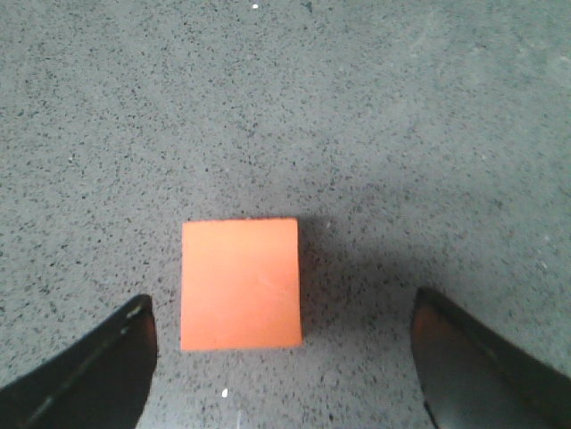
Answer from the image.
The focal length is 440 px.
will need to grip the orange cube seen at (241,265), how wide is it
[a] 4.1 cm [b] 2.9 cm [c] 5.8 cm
[c]
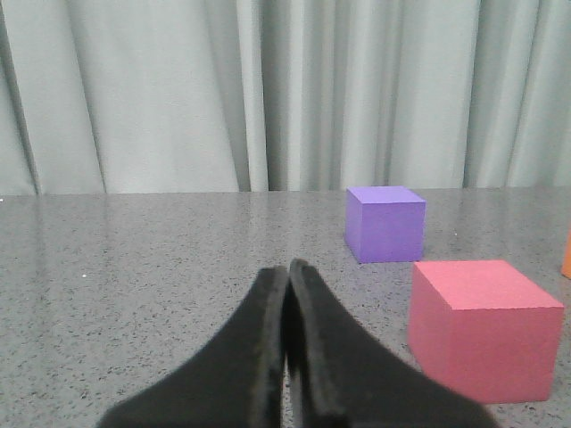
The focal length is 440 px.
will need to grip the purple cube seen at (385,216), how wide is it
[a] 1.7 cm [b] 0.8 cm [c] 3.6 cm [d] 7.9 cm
[d]
